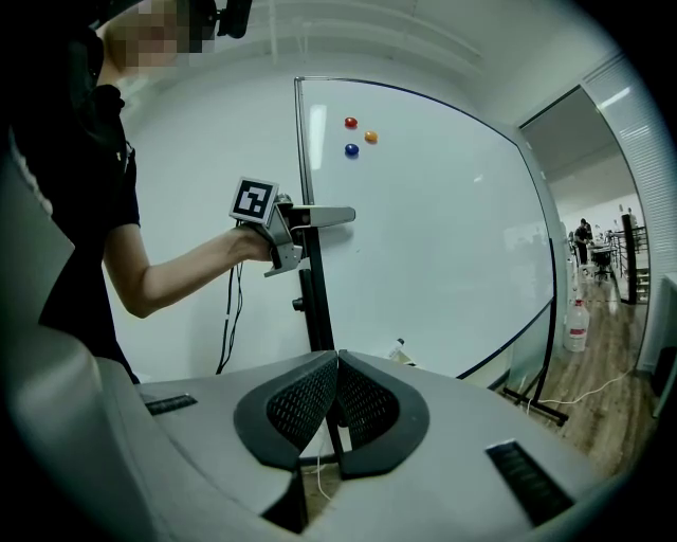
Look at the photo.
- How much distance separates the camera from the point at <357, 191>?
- 303 millimetres from the camera.
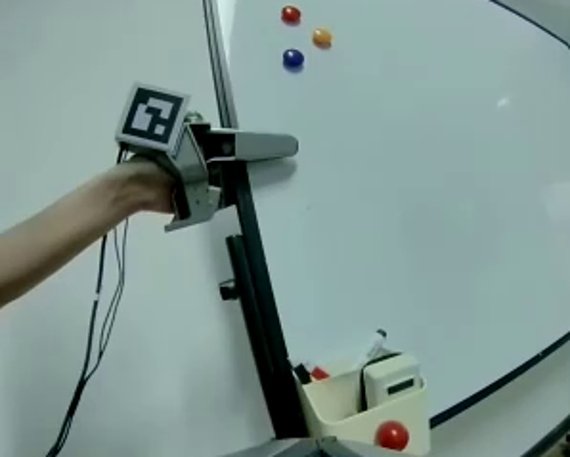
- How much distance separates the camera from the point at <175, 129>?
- 306 millimetres from the camera.
